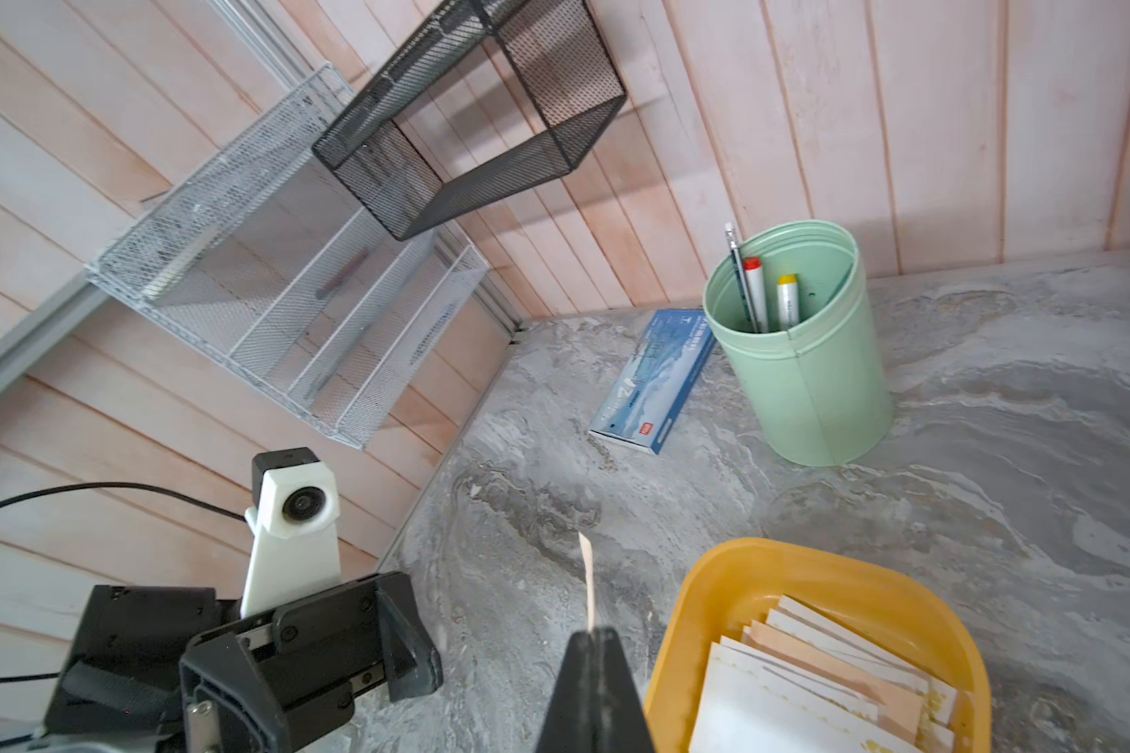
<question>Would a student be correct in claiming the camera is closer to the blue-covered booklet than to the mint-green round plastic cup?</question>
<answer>No</answer>
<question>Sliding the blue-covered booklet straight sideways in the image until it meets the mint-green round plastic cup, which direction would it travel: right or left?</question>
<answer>Right</answer>
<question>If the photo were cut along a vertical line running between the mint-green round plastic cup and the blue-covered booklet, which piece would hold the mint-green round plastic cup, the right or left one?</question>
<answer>Right</answer>
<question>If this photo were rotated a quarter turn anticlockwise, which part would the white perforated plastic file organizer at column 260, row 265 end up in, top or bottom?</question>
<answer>Bottom</answer>
